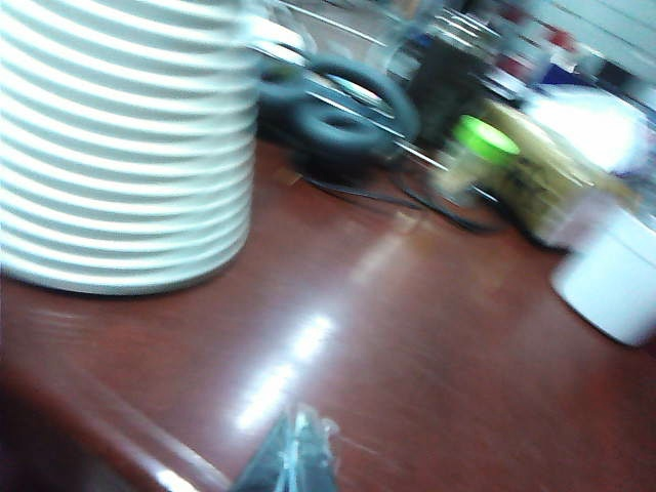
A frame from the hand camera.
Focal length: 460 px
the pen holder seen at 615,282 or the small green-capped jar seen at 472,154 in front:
the pen holder
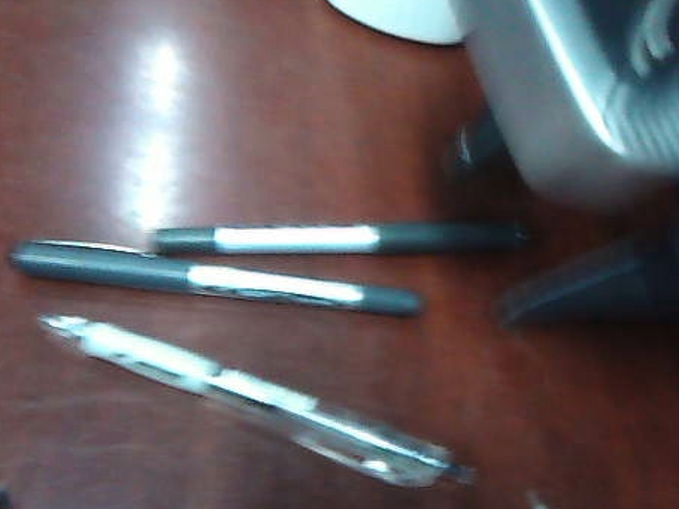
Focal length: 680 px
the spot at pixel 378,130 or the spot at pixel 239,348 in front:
the spot at pixel 239,348
